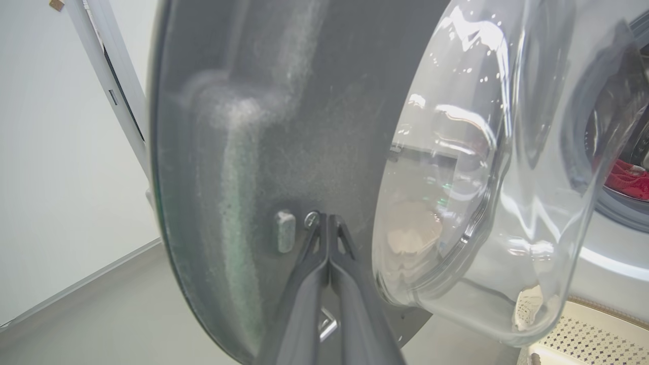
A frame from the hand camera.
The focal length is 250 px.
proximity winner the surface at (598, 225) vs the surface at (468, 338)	the surface at (598, 225)
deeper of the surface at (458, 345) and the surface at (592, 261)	the surface at (458, 345)
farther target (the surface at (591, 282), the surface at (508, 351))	the surface at (508, 351)
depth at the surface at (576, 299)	39 cm
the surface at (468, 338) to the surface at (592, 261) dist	25 cm
